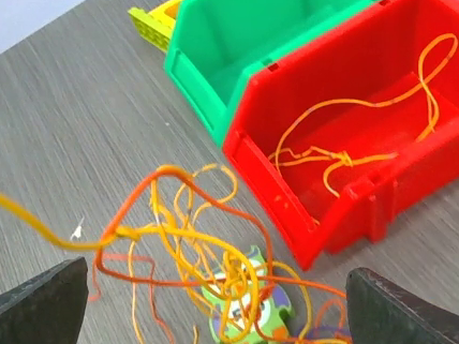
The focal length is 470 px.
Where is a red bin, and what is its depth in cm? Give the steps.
Position in the image: (358, 63)
Endpoints: (341, 25), (441, 186)
Size in pixels = √((441 − 341)² + (186 − 25)²) = 190 px
Actual size ≈ 12.8 cm
Distance = focal length × actual size ÷ size in pixels = 470 × 12.8 ÷ 190 = 31.7 cm
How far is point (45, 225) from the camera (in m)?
0.410
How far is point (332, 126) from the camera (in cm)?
37.3
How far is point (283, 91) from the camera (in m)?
0.331
